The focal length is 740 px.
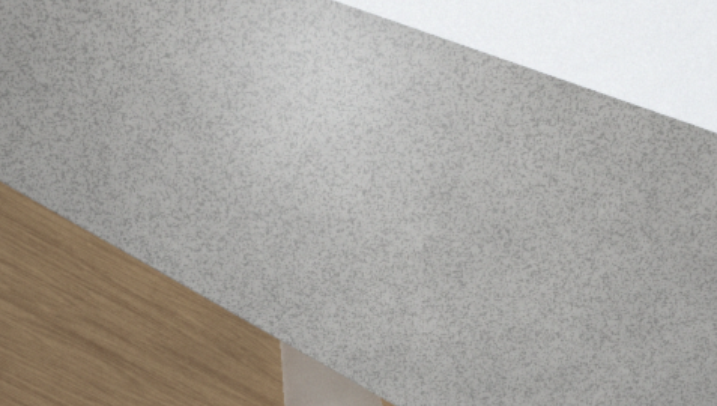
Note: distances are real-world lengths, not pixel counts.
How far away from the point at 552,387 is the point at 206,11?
0.364 metres

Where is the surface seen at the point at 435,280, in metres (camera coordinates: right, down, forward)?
(0.051, 0.053, 0.514)

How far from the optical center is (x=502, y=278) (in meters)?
0.521

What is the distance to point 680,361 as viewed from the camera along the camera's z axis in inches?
22.39

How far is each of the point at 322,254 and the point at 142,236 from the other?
0.120 m

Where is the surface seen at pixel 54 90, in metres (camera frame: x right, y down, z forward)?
(-0.181, -0.068, 0.426)

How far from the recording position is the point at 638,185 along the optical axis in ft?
1.657

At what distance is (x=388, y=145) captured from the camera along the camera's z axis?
1.542 feet

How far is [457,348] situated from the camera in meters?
0.540

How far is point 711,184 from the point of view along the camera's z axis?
51.2 cm

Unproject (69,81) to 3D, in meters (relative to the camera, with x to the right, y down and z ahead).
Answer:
(-0.171, -0.073, 0.425)

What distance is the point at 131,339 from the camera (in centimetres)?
130.3

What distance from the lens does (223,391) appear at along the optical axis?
1.376 metres

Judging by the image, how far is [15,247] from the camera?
1.200 metres
